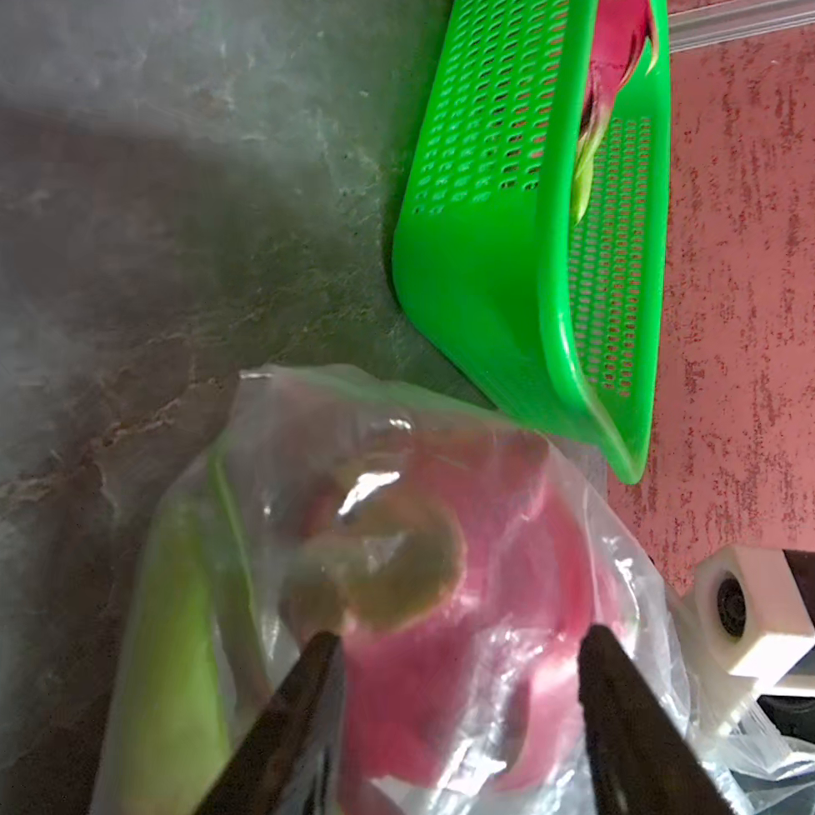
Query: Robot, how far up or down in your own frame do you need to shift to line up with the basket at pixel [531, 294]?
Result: up: 0.7 cm
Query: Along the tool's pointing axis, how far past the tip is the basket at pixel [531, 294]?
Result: about 13.2 cm
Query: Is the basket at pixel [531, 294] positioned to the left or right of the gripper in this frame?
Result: right
